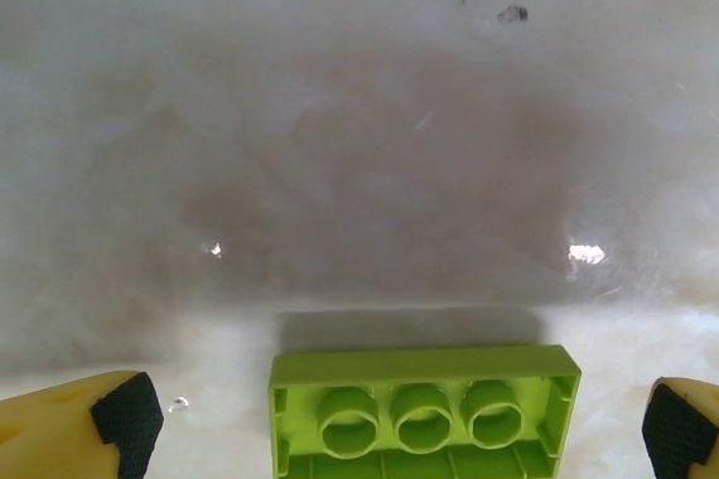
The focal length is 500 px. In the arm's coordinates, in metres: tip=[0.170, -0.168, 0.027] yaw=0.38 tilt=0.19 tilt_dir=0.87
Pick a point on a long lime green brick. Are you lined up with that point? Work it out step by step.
Long lime green brick: at (426, 419)
Going straight down, the gripper lands at: (392, 370)
Error right in the image ~ 0.009 m
Error up in the image ~ -0.016 m
Image right, in the arm's axes = (cos(yaw), sin(yaw)) = (cos(0.38), sin(0.38)) = (0.929, 0.371)
Image up, in the arm's axes = (-sin(yaw), cos(yaw)) = (-0.371, 0.929)
Move = error right * image right + error up * image up = 0.009 * (0.929, 0.371) + (-0.016) * (-0.371, 0.929) = (0.014, -0.012) m
Target = tip + move = (0.170, -0.168) + (0.014, -0.012) = (0.184, -0.180) m
Length of the move = sqrt(0.014**2 + (-0.012)**2) = 0.018 m
Lined up (within 0.02 m)? 0.018 < 0.02, so yes
